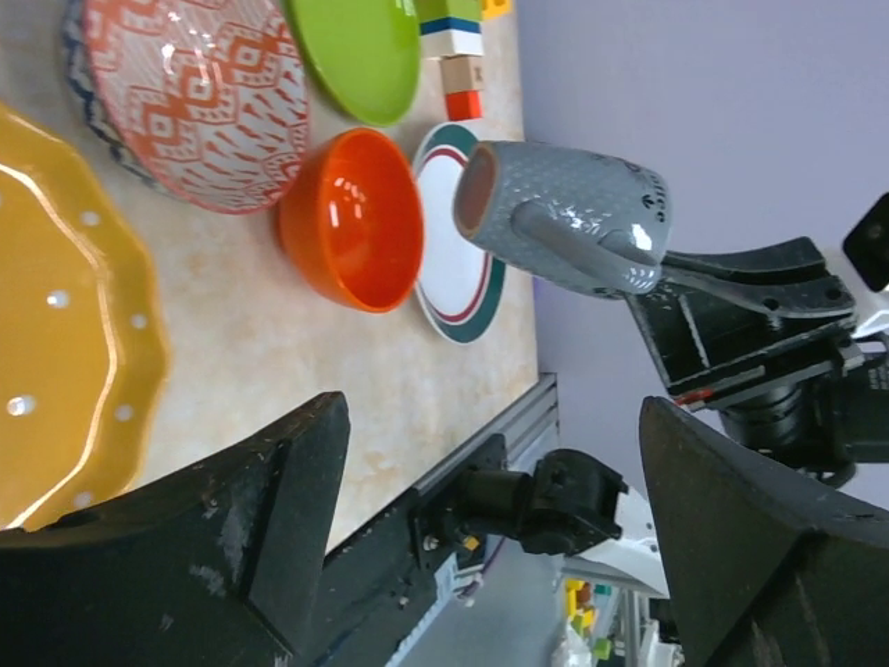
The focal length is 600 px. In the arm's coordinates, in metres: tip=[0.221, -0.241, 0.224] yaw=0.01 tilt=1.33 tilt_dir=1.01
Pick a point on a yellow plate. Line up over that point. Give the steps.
Yellow plate: pixel (27, 339)
Where the gripper would land: (21, 401)
Gap right in the picture ≈ 0.000 m
Gap up in the picture ≈ 0.024 m
Picture right, in the arm's axes = (cos(yaw), sin(yaw)) = (cos(0.01), sin(0.01)) = (1.000, 0.010)
Picture up, in the arm's axes = (-sin(yaw), cos(yaw)) = (-0.010, 1.000)
Move = gap right × picture right + gap up × picture up = 0.000 × (1.000, 0.010) + 0.024 × (-0.010, 1.000) = (0.000, 0.024) m
New position = tip + move = (0.221, -0.241) + (0.000, 0.024) = (0.221, -0.217) m
Distance to move = √(0.000² + 0.024²) = 0.024 m
Lined up before moving (within 0.02 m)? 0.024 ≥ 0.02, so no
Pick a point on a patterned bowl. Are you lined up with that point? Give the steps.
Patterned bowl: pixel (195, 66)
Where the gripper would land: (21, 401)
Gap right in the picture ≈ 0.060 m
Gap up in the picture ≈ 0.164 m
Picture right, in the arm's axes = (cos(yaw), sin(yaw)) = (cos(0.01), sin(0.01)) = (1.000, 0.010)
Picture up, in the arm's axes = (-sin(yaw), cos(yaw)) = (-0.010, 1.000)
Move = gap right × picture right + gap up × picture up = 0.060 × (1.000, 0.010) + 0.164 × (-0.010, 1.000) = (0.058, 0.165) m
New position = tip + move = (0.221, -0.241) + (0.058, 0.165) = (0.279, -0.076) m
Distance to move = √(0.058² + 0.165²) = 0.175 m
Lined up (within 0.02 m)? 0.175 ≥ 0.02, so no
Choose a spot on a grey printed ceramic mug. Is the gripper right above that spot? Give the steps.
Grey printed ceramic mug: pixel (563, 209)
Where the gripper would land: (21, 401)
Gap right in the picture ≈ 0.104 m
Gap up in the picture ≈ 0.081 m
Picture right, in the arm's axes = (cos(yaw), sin(yaw)) = (cos(0.01), sin(0.01)) = (1.000, 0.010)
Picture up, in the arm's axes = (-sin(yaw), cos(yaw)) = (-0.010, 1.000)
Move = gap right × picture right + gap up × picture up = 0.104 × (1.000, 0.010) + 0.081 × (-0.010, 1.000) = (0.103, 0.082) m
New position = tip + move = (0.221, -0.241) + (0.103, 0.082) = (0.324, -0.159) m
Distance to move = √(0.103² + 0.082²) = 0.132 m
Lined up (within 0.02 m)? 0.132 ≥ 0.02, so no
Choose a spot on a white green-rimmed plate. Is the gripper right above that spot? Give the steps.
White green-rimmed plate: pixel (460, 278)
Where the gripper would land: (21, 401)
Gap right in the picture ≈ 0.374 m
Gap up in the picture ≈ 0.109 m
Picture right, in the arm's axes = (cos(yaw), sin(yaw)) = (cos(0.01), sin(0.01)) = (1.000, 0.010)
Picture up, in the arm's axes = (-sin(yaw), cos(yaw)) = (-0.010, 1.000)
Move = gap right × picture right + gap up × picture up = 0.374 × (1.000, 0.010) + 0.109 × (-0.010, 1.000) = (0.373, 0.113) m
New position = tip + move = (0.221, -0.241) + (0.373, 0.113) = (0.594, -0.128) m
Distance to move = √(0.373² + 0.113²) = 0.390 m
Lined up (within 0.02 m)? 0.390 ≥ 0.02, so no
